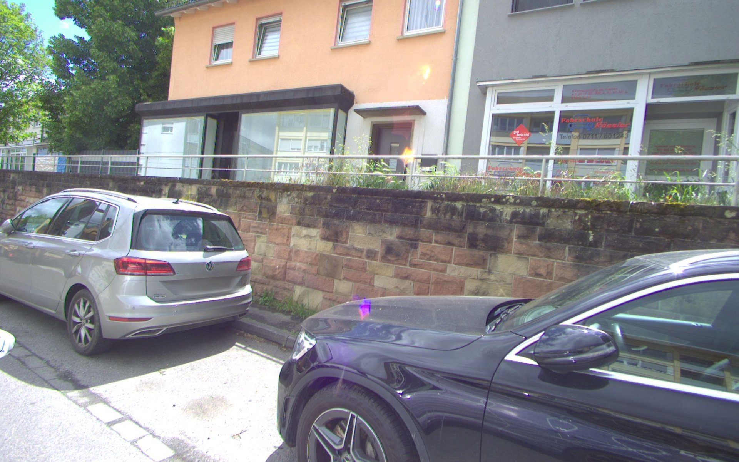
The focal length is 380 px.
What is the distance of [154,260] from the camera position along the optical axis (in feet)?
11.9

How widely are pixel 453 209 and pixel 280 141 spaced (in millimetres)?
7490

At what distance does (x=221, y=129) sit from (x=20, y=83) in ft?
48.5

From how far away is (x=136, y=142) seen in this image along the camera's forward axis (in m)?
14.7

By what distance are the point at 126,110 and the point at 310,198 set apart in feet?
42.1

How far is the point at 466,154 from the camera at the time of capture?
14.7 feet

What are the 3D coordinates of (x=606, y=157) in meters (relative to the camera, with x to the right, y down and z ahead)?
(2.34, -0.80, 3.77)

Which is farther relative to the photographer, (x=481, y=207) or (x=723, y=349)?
(x=481, y=207)

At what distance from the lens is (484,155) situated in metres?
4.39

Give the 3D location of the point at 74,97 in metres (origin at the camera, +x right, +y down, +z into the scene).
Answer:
(-10.89, -5.08, 13.93)

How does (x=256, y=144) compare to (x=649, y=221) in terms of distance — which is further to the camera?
(x=256, y=144)

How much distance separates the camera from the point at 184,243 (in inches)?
155

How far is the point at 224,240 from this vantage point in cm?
437

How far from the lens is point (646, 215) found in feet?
11.4

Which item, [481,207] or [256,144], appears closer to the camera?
[481,207]

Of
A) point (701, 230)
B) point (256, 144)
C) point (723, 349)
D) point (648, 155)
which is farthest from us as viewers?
point (256, 144)

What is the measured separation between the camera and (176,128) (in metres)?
12.6

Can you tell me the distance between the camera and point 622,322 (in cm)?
255

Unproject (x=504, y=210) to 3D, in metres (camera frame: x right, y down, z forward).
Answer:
(1.46, -0.33, 4.16)

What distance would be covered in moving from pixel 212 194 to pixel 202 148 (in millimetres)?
6122

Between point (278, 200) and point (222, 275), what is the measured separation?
1956mm

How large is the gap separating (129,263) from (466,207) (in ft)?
11.4

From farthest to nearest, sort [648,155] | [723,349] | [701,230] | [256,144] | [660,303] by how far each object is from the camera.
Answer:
[256,144], [648,155], [701,230], [723,349], [660,303]
